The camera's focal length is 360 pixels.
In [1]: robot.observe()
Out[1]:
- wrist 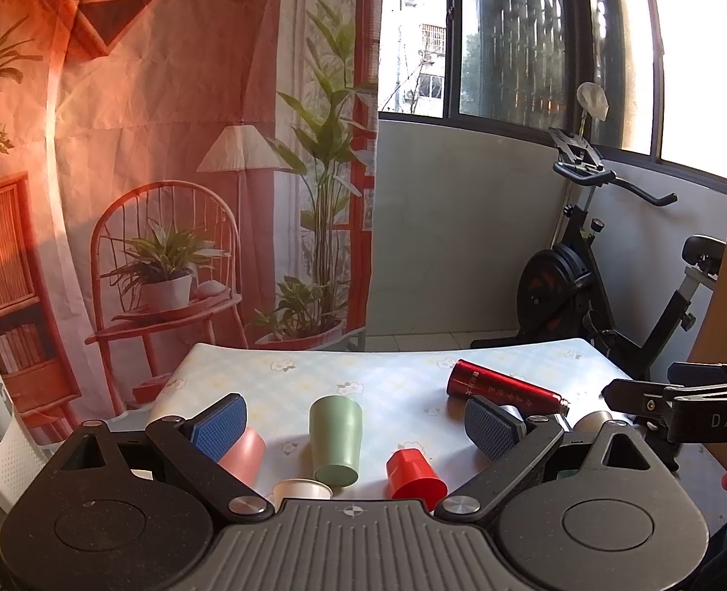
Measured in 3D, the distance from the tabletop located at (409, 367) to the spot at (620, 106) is 160.4 cm.
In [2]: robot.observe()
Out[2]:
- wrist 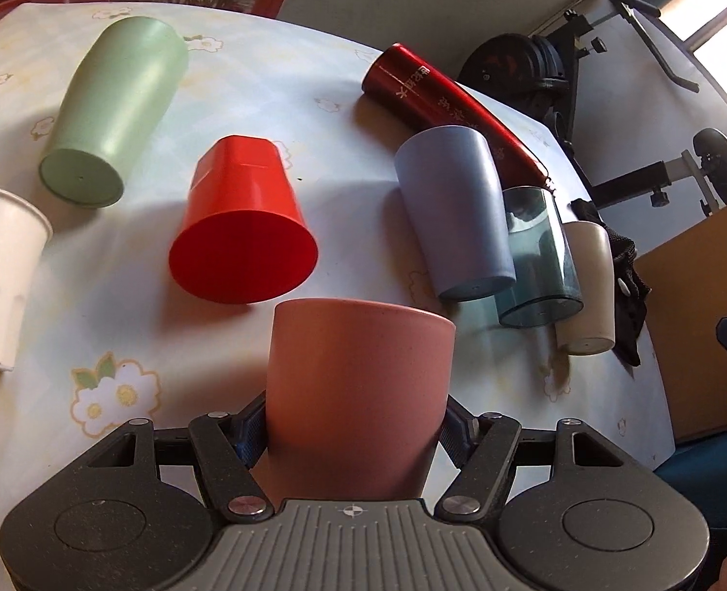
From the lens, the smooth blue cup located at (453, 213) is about 20.3 cm away.
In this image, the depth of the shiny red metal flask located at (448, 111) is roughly 26.9 cm.
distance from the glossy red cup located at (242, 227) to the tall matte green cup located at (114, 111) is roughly 9.7 cm
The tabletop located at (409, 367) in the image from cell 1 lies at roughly 63.6 cm from the camera.
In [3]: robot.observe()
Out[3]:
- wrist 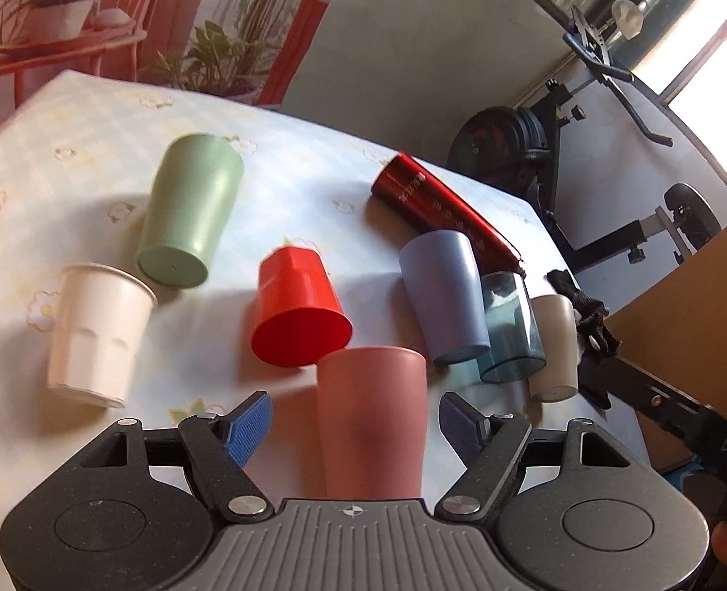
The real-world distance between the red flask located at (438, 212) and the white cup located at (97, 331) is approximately 32.7 cm.
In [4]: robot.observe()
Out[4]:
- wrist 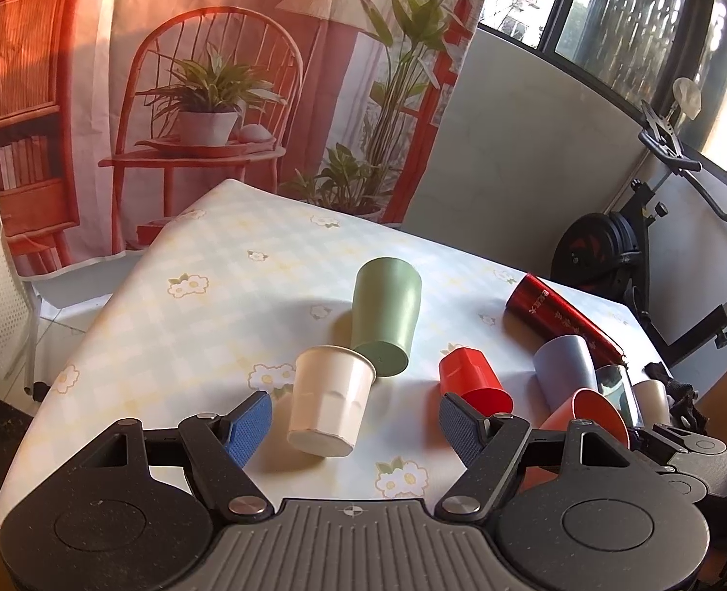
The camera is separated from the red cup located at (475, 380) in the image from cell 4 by 28.1 cm.
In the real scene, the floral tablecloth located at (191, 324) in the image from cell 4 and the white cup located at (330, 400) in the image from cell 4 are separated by 16.1 cm, point to point.
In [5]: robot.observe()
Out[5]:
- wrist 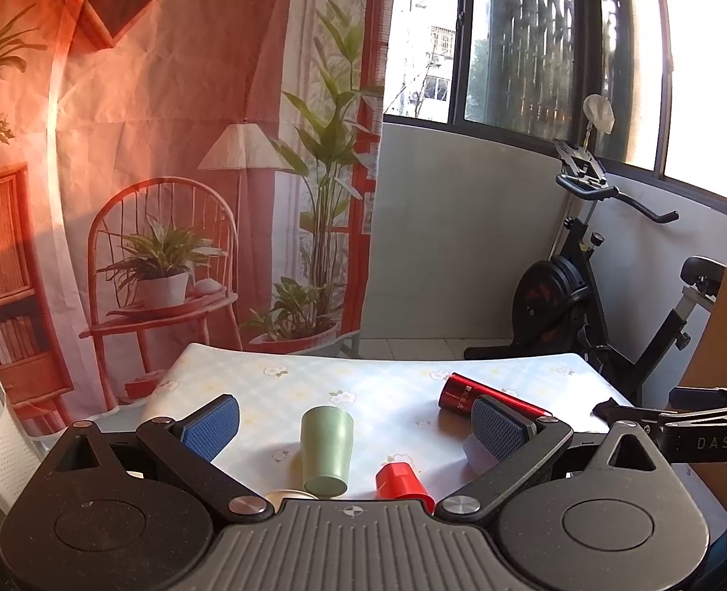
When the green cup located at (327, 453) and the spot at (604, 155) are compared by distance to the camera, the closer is the green cup located at (327, 453).
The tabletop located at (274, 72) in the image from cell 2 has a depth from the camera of 26.3 cm.
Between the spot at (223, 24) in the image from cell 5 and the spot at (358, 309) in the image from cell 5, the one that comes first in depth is the spot at (223, 24) in the image from cell 5.
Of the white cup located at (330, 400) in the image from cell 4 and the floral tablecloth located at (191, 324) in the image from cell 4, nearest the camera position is the white cup.
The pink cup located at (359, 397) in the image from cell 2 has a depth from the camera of 9.4 cm.
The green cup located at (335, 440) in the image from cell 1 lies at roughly 39.2 cm from the camera.
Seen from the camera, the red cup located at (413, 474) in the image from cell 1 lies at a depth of 34.4 cm.
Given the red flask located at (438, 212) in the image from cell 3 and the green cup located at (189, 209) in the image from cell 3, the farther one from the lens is the red flask.
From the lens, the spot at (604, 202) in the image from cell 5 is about 129.0 cm away.
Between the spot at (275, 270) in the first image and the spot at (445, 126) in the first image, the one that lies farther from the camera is the spot at (445, 126) in the first image.
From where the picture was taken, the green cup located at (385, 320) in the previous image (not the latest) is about 31.3 cm away.
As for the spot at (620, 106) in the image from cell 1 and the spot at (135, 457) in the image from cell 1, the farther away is the spot at (620, 106) in the image from cell 1.
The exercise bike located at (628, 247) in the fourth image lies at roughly 103.2 cm from the camera.
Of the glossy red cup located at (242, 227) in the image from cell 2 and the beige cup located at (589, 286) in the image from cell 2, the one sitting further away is the beige cup.
